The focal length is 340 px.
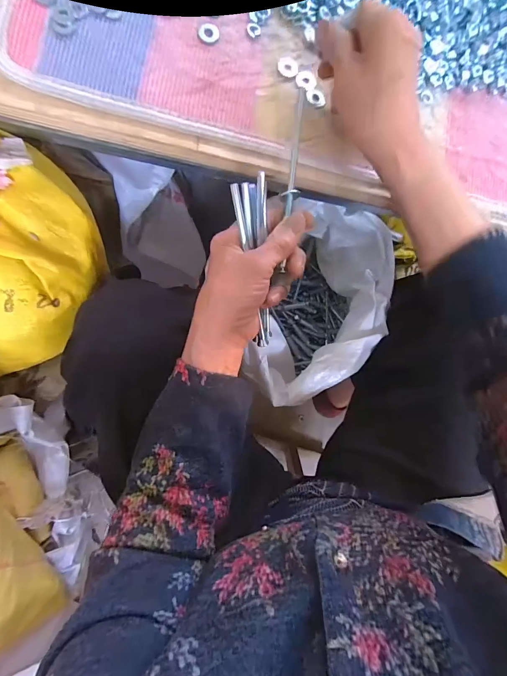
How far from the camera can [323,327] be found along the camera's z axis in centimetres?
66.0

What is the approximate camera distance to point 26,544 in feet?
1.249

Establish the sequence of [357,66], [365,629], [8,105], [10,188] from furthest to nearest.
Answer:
[10,188] > [8,105] > [357,66] > [365,629]

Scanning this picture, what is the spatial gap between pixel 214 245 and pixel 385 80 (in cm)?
17.5

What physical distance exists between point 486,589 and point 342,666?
0.335 feet

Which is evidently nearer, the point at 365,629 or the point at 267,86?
the point at 365,629

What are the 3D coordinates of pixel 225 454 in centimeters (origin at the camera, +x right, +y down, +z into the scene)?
(-2.5, 10.5, 30.1)

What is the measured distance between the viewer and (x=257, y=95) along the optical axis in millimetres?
315

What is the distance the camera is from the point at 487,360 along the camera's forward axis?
25.9cm

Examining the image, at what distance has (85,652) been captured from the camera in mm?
205

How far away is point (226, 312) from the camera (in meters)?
0.256

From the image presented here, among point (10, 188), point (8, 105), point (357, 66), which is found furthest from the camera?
point (10, 188)

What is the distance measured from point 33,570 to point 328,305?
601mm

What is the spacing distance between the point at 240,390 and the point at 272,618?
0.523 feet

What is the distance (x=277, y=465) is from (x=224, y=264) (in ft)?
0.984

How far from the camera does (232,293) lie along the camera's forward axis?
253mm

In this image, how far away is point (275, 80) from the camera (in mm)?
319

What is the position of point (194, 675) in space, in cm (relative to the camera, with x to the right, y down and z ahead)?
(-3.0, 17.0, 16.9)

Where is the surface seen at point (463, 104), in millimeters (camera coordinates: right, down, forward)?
(221, -245, 352)

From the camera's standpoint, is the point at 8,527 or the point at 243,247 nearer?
the point at 243,247

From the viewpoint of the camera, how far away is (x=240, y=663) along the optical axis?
0.174m

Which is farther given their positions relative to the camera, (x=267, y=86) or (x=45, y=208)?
(x=45, y=208)

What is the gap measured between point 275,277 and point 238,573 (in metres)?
0.233
